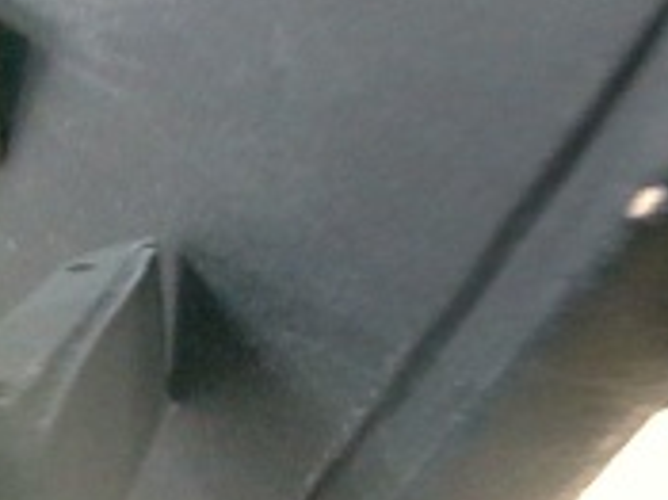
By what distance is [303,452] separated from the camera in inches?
3.55

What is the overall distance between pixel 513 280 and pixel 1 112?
8.1 centimetres

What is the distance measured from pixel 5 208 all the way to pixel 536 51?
0.272 ft

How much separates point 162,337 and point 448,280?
4.0 centimetres

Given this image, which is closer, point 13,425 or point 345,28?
point 13,425

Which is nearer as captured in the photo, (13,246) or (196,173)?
(196,173)

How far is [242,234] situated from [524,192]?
3.4 cm

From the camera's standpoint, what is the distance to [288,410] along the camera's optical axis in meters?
0.092

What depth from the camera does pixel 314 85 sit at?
0.292 ft

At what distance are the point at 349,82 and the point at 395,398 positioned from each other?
0.033 meters

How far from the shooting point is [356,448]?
3.36 inches

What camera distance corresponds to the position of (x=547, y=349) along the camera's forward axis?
76 millimetres

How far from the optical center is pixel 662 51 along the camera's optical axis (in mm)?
70

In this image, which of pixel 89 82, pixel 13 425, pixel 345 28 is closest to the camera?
pixel 13 425

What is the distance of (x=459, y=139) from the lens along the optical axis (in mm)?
79

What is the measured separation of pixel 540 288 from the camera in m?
0.075

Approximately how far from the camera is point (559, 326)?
75 millimetres

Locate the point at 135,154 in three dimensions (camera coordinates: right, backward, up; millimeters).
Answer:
(-25, -105, 12)

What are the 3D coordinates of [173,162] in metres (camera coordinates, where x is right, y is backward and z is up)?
(-0.019, -0.101, 0.011)

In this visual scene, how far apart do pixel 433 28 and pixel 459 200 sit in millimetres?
17

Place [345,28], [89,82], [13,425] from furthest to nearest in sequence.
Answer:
[89,82] → [345,28] → [13,425]

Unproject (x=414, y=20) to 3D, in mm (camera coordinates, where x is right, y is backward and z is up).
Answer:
(8, -82, 23)

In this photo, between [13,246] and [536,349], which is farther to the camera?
[13,246]
